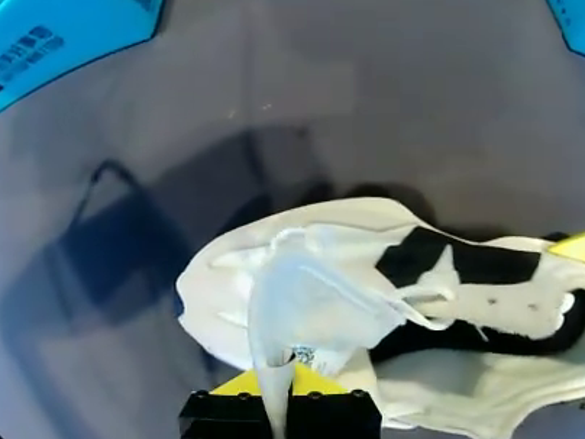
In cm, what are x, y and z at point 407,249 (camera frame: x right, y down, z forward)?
(5.5, 1.4, 13.9)

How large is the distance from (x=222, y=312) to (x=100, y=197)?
0.175 m

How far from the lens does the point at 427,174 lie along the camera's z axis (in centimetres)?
19.5

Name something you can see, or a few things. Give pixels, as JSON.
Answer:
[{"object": "shoe", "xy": [485, 326]}]

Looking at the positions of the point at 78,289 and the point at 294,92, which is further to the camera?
the point at 78,289

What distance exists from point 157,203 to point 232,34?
0.156 meters

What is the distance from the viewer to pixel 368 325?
0.123m

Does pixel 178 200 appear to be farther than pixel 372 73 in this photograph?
Yes

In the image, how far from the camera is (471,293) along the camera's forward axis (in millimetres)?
111

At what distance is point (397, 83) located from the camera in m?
0.200

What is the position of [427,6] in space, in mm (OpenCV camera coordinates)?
(116, -184, 197)

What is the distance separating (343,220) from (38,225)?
0.326 meters

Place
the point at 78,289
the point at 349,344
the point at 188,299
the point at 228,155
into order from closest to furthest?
the point at 349,344
the point at 188,299
the point at 228,155
the point at 78,289

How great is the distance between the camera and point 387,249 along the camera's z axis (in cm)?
14.0

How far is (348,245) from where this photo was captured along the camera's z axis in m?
0.139

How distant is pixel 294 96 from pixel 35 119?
325mm

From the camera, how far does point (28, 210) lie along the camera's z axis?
26.1 cm

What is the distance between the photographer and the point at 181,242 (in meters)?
0.222
